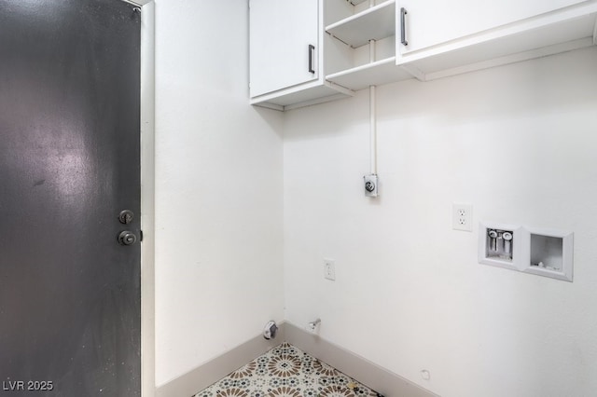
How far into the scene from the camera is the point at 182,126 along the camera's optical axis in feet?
4.77

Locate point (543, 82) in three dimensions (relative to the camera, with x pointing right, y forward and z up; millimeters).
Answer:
(936, 1062, 444)

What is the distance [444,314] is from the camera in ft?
4.32

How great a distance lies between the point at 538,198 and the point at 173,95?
5.55ft

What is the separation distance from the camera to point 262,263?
6.12 feet

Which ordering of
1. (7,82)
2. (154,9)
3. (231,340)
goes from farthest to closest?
(231,340), (154,9), (7,82)

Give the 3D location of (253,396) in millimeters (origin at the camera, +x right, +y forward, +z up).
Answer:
(-241, 1478, -1055)

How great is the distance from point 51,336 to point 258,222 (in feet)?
3.60

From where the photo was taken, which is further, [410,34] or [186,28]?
[186,28]

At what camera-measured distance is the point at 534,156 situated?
1080 millimetres

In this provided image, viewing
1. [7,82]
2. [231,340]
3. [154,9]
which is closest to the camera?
[7,82]

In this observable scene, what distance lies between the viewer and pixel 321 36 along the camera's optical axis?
54.4 inches

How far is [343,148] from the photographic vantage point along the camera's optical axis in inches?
65.0

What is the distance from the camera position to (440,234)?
1320 millimetres

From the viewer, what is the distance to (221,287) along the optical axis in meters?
1.64

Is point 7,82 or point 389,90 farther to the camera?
point 389,90

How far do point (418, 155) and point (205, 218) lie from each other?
118 centimetres

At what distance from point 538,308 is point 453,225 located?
0.42 meters

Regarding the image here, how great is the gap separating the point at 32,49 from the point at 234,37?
3.18 feet

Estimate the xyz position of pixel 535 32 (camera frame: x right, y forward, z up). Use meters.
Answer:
(0.78, 0.91, 0.55)

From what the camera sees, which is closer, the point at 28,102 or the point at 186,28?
the point at 28,102

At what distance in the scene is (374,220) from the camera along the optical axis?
1.54 meters

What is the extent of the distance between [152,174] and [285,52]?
950mm
